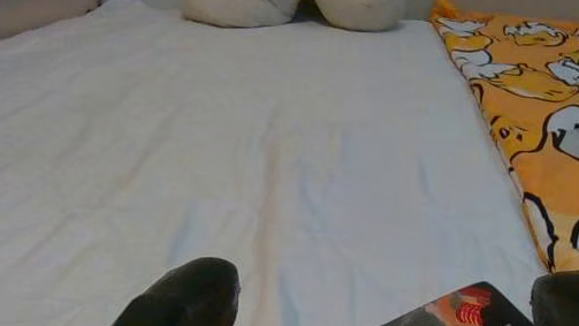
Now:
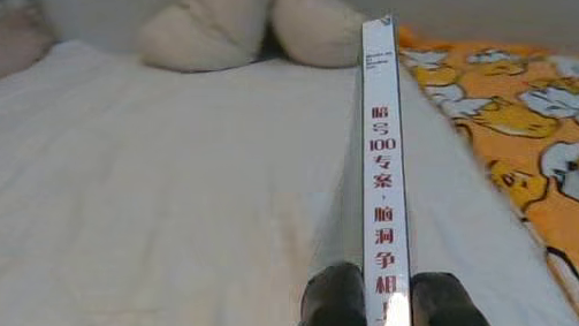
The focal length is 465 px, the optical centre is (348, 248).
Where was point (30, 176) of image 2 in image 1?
[55, 99]
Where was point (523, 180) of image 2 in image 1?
[518, 133]
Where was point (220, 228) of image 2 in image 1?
[210, 152]
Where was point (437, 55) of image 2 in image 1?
[475, 25]
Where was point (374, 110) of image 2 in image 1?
moved
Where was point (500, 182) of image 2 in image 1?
[497, 135]
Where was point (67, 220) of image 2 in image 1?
[76, 135]
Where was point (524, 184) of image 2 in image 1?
[519, 137]
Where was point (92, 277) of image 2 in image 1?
[83, 179]
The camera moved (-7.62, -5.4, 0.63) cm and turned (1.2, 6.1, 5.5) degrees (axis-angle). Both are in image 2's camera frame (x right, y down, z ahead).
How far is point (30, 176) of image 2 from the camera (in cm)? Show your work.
In image 1: (55, 99)
Lens distortion: small
With the camera's turn undone = (55, 99) rotated by (-1.2, -6.1, -5.5) degrees = (-31, 132)
Shift in x = -31 − 30 = -61 px
Pixels from centre = -31 − 348 = -379 px
Depth = (focal length × move right − pixels from centre × move ahead) ÷ shift = (465 × (-7.62) − (-379) × 0.63) ÷ (-61) = (-3543.3 − (-238.77)) ÷ (-61) = -3304.53 ÷ (-61) = 54.2 cm
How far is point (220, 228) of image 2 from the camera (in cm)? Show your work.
In image 1: (210, 152)
Lens distortion: small
With the camera's turn undone = (210, 152) rotated by (-1.2, -6.1, -5.5) degrees = (146, 175)
Shift in x = 146 − 220 = -74 px
Pixels from centre = 146 − 348 = -202 px
Depth = (focal length × move right − pixels from centre × move ahead) ÷ shift = (465 × (-7.62) − (-202) × 0.63) ÷ (-74) = (-3543.3 − (-127.26)) ÷ (-74) = -3416.04 ÷ (-74) = 46.2 cm
